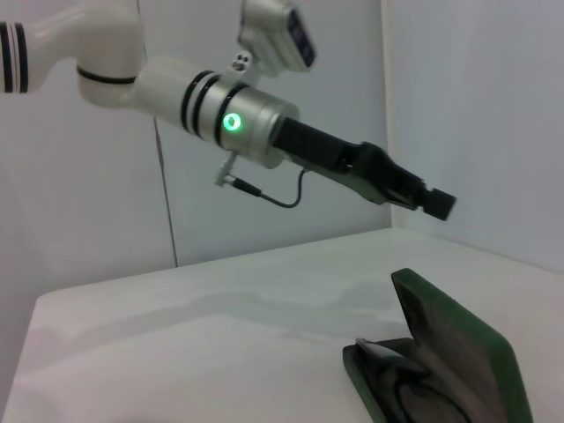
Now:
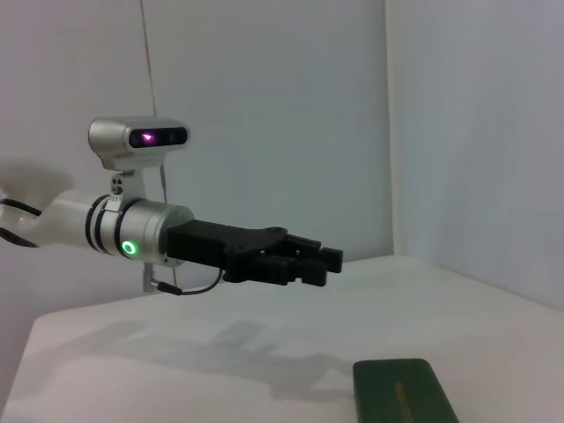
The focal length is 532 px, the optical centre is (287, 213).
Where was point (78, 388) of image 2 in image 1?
[86, 361]
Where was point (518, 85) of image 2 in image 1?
[516, 50]
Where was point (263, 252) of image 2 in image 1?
moved
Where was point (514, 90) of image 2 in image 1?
[512, 55]
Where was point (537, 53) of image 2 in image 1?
[534, 16]
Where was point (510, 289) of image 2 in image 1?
[510, 255]
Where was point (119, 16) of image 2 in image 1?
out of view
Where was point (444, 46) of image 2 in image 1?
[440, 13]
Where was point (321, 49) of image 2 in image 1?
[315, 21]
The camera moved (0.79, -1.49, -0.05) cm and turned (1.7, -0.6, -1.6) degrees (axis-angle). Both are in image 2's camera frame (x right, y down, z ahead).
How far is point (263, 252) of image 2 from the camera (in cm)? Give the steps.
Same point in image 1: it moved, so can't triangulate
Depth by eye ~ 41.9 cm
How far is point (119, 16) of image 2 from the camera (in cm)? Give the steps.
Same point in image 1: out of view, so can't triangulate
Depth by eye ~ 69.6 cm
